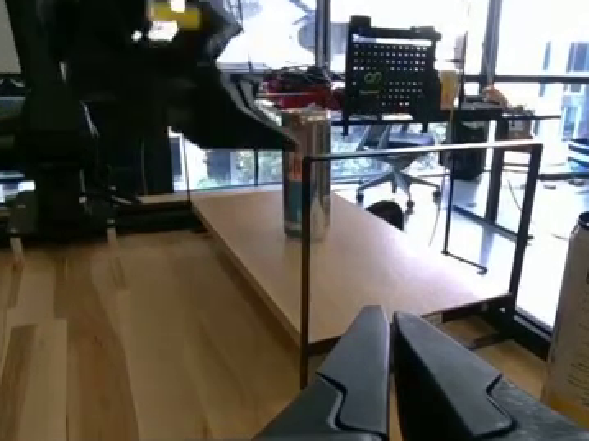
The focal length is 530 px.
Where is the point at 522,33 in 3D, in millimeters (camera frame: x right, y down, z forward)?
(1917, -1575, 4330)

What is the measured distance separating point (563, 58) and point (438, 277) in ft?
15.931

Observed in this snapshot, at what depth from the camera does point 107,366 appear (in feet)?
1.425

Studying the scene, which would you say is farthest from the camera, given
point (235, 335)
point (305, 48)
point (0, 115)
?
point (305, 48)

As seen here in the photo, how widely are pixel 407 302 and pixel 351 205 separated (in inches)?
11.35

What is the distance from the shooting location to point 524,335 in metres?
0.448

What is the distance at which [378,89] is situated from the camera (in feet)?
8.015

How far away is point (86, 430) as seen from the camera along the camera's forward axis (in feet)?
1.190

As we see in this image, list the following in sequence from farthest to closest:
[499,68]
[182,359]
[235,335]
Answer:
1. [499,68]
2. [235,335]
3. [182,359]

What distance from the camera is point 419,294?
451 mm

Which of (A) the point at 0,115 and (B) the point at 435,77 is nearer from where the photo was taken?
(A) the point at 0,115

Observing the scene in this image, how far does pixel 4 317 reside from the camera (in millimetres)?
514

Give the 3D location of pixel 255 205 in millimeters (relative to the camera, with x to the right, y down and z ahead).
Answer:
(-50, -19, 709)

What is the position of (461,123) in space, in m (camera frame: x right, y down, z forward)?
(0.898, -0.519, 2.787)

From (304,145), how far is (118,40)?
178 mm

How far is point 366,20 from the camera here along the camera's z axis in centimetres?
236.2

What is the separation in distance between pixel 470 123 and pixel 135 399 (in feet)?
9.136

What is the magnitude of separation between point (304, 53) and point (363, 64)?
5.016 ft

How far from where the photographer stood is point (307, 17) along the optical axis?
147.47 inches

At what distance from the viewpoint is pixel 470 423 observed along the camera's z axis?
5.8 centimetres

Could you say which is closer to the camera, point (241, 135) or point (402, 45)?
point (241, 135)

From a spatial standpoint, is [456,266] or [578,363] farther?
[456,266]

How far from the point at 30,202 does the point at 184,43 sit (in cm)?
44.5
